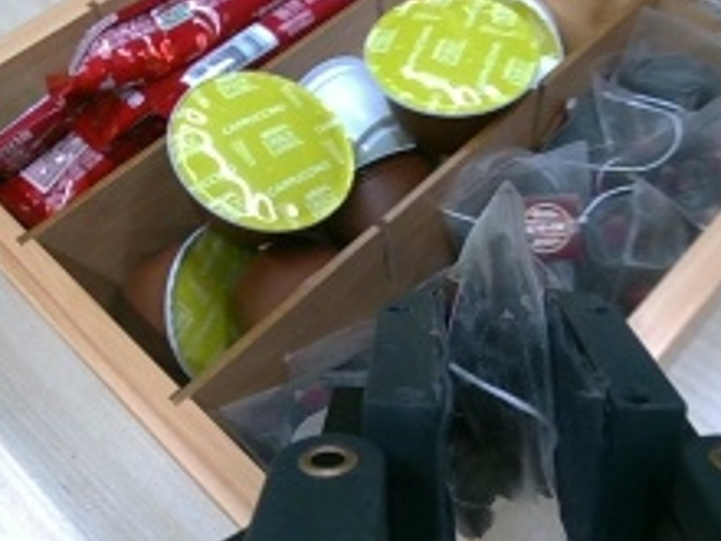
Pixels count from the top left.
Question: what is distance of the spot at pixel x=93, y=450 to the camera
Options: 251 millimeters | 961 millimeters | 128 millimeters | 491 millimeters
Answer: 251 millimeters

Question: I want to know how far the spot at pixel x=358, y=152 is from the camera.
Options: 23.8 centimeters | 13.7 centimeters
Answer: 23.8 centimeters

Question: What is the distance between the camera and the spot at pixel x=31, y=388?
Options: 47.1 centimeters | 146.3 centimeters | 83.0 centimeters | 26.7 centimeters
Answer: 26.7 centimeters

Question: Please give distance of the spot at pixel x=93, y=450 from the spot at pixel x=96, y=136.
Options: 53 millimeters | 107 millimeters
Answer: 107 millimeters

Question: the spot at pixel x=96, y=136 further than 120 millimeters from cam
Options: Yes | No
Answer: Yes

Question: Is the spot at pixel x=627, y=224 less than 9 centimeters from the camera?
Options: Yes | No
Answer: No

